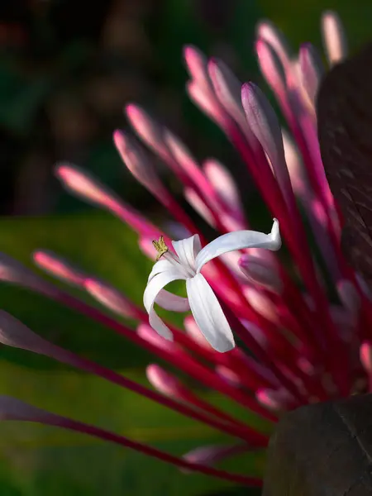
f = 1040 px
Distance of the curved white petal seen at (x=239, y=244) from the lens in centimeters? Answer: 19.8 cm.
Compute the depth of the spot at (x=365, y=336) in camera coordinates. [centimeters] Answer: 25.3 cm.
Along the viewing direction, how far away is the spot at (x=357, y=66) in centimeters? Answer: 19.3 cm.
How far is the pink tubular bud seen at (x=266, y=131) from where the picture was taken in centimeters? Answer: 21.8 cm.
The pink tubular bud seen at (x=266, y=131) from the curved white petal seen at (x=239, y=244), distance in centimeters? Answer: 3.1 cm.
